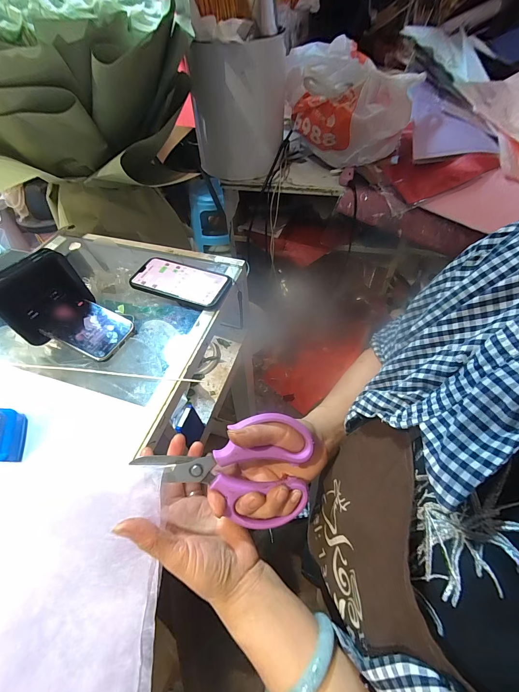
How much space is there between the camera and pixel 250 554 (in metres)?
0.257

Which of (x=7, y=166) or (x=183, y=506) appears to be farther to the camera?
(x=7, y=166)

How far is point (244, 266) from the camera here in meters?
0.518

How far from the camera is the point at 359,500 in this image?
24.8 centimetres

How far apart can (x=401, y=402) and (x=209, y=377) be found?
397 millimetres

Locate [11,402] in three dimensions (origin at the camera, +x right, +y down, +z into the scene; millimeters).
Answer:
(-318, 72, 380)

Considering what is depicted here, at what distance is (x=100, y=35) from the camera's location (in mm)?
414

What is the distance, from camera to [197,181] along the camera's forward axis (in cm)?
155.1

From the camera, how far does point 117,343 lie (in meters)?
0.408

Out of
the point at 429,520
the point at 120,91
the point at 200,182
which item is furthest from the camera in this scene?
the point at 200,182

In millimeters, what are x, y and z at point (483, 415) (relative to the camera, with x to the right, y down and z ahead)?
(137, 43, 182)

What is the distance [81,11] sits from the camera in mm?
424

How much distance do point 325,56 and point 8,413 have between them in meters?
0.885

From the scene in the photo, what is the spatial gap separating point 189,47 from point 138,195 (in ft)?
0.952

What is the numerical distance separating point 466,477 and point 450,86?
3.241 feet

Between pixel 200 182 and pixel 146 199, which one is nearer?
pixel 146 199

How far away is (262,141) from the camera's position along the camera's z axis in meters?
0.841

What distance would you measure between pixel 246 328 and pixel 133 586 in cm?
46.9

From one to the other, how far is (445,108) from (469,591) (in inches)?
37.78

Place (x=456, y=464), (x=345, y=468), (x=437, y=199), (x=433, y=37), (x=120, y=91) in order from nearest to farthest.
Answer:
1. (x=456, y=464)
2. (x=345, y=468)
3. (x=120, y=91)
4. (x=437, y=199)
5. (x=433, y=37)

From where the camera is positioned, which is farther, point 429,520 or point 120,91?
point 120,91

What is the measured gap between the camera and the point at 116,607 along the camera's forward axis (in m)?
0.222

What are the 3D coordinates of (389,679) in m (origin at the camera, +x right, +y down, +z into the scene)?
(0.068, 0.174, 0.154)
